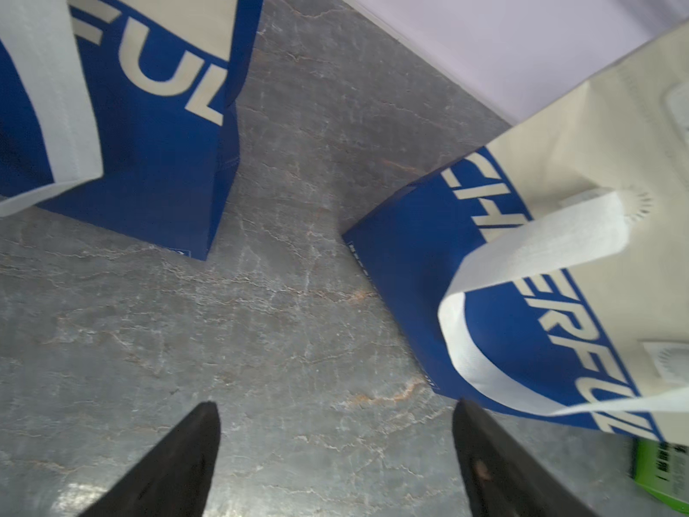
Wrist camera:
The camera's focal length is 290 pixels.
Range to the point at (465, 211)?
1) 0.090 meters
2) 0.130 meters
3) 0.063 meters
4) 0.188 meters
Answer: 4)
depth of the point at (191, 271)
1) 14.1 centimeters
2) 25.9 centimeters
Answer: 2)
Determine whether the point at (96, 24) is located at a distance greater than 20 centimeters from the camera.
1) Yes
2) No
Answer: 2)
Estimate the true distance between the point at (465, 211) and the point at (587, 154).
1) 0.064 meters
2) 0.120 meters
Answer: 1)
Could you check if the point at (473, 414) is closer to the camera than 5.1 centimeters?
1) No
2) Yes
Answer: 1)
